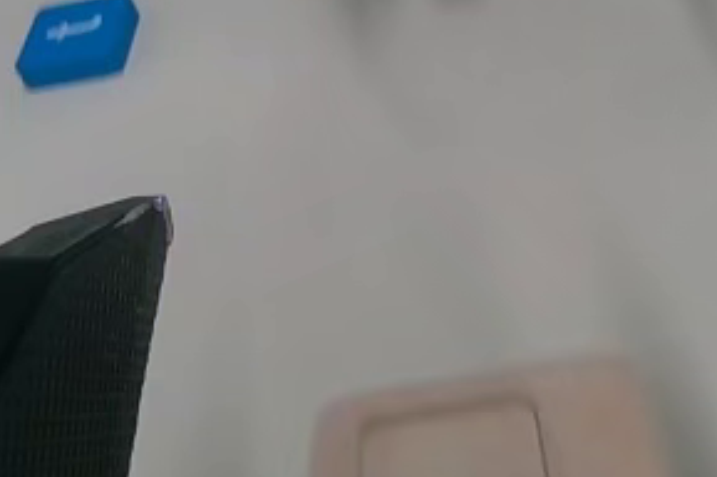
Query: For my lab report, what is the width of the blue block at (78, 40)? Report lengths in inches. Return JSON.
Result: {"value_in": 1.4}
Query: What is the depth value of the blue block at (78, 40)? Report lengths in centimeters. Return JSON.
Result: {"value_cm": 29.1}
